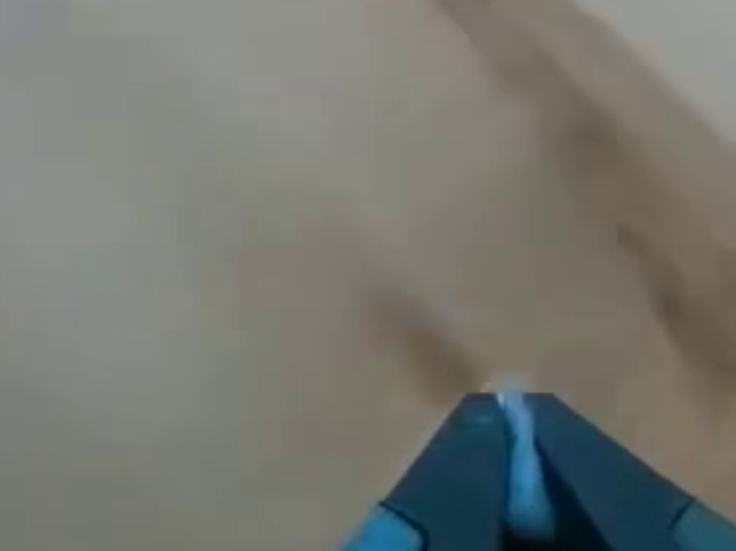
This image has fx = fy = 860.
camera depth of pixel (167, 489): 14 cm.
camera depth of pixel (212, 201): 14 cm.
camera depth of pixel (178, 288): 14 cm.
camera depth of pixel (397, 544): 7 cm.
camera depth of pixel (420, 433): 14 cm.
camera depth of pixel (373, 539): 7 cm.
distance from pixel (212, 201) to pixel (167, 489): 5 cm.
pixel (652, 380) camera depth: 14 cm.
